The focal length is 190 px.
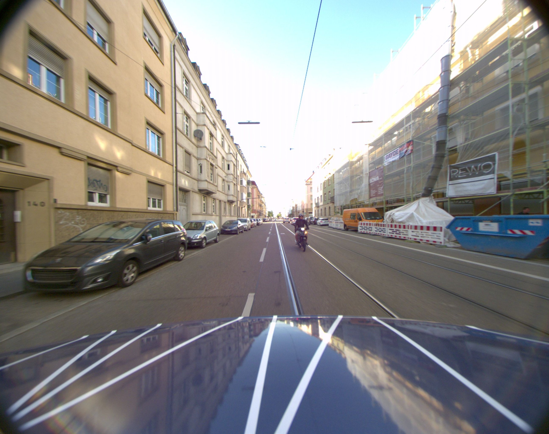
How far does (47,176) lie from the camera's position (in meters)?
6.34

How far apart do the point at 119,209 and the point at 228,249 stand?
549 centimetres

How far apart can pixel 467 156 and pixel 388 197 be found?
6.61 metres

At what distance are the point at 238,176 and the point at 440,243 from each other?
3680 centimetres

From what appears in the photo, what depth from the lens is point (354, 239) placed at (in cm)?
1360

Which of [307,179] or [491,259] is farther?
[307,179]

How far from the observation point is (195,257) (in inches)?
339

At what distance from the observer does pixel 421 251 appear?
342 inches

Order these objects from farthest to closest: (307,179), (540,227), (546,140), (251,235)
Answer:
1. (307,179)
2. (251,235)
3. (546,140)
4. (540,227)

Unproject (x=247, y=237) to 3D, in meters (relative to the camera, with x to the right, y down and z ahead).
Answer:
(-2.44, 1.60, 16.46)

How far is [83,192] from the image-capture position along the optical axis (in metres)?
7.47

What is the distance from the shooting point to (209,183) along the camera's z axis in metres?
19.5

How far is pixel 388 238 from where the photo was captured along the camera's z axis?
44.0ft

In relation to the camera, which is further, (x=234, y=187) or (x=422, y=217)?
(x=234, y=187)

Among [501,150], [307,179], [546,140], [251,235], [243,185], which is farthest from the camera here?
[307,179]

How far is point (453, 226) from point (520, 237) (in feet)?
8.04

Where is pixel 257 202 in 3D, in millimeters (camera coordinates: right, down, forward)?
(-7574, -6767, 79459)

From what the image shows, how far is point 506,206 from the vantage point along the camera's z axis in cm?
1052

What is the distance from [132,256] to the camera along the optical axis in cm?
479

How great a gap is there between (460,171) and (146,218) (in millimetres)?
18186

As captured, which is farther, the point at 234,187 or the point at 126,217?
the point at 234,187

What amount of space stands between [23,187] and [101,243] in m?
3.78

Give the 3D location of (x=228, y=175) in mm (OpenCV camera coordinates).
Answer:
(-7384, -6912, 30359)
